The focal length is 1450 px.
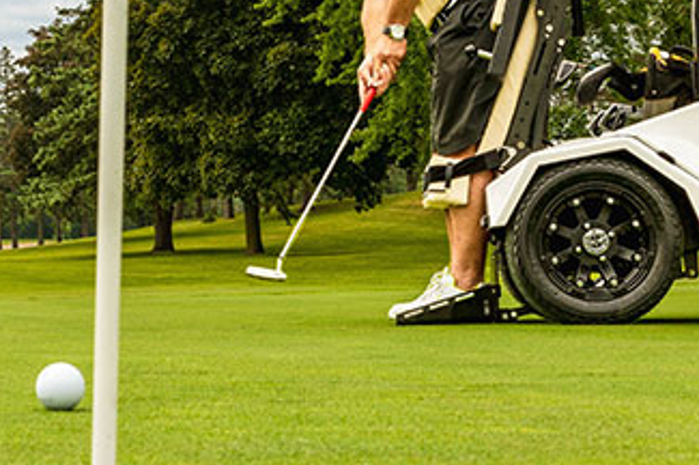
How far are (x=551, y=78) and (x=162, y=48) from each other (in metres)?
32.6

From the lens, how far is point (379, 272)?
3096cm

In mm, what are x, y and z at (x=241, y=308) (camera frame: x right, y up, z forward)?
(-971, -686, 13024)

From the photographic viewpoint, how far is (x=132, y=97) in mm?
42639

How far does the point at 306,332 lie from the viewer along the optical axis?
8.97 meters

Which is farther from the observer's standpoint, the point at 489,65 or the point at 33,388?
the point at 489,65

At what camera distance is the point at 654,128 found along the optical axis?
8.52 m

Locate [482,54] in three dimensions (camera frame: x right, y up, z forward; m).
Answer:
(0.78, 1.05, 8.59)

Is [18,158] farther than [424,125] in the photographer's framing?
Yes

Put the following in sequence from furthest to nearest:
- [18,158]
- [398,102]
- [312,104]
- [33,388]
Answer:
[18,158] → [312,104] → [398,102] → [33,388]

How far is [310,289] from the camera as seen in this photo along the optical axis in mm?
19283

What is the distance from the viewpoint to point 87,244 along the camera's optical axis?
2608 inches

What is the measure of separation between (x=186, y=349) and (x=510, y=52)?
2.68 metres

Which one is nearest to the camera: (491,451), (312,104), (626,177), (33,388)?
(491,451)

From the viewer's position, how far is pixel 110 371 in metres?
2.85

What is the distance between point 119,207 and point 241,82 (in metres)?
37.7

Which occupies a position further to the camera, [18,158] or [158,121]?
[18,158]

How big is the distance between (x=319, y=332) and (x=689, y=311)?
343 centimetres

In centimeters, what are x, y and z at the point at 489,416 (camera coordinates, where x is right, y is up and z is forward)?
(41, -54, 433)

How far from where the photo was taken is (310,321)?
10.3m

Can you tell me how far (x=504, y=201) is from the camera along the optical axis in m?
8.52

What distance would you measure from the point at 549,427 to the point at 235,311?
868 centimetres

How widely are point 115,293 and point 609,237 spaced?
6.27 metres
